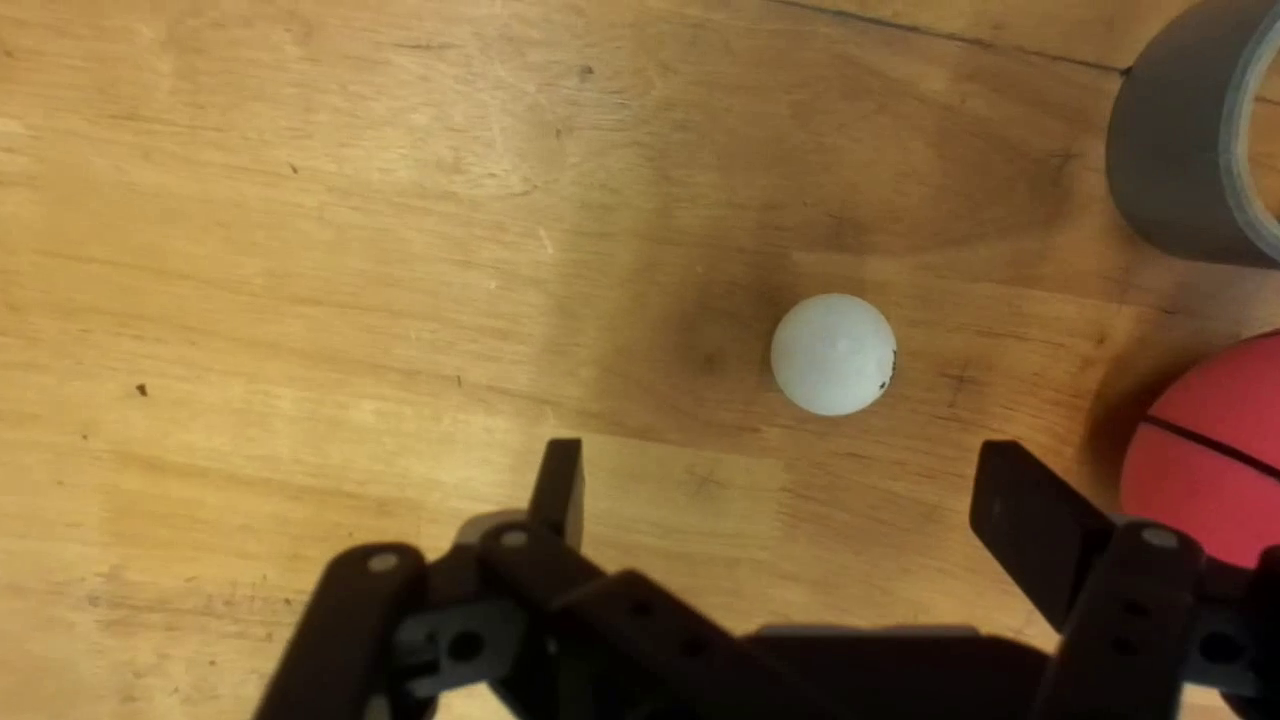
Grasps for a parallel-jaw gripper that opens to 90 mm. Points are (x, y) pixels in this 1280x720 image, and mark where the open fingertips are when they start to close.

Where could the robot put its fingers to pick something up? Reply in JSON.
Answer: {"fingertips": [[736, 344], [900, 346]]}

